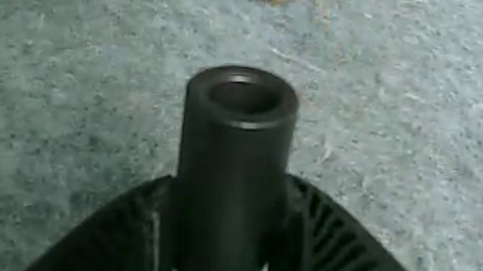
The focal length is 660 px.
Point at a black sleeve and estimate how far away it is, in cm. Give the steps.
Pixel: (235, 171)
Edge pixels: (176, 171), (287, 183)
Size in the image = √((287 − 176)² + (183 − 171)²) = 112 px
Physical size ≈ 2.0 cm
Depth = focal length × physical size ÷ size in the image = 660 × 2.0 ÷ 112 = 11.8 cm
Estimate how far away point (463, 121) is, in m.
0.288
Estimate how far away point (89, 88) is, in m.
0.240
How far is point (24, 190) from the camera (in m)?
0.205
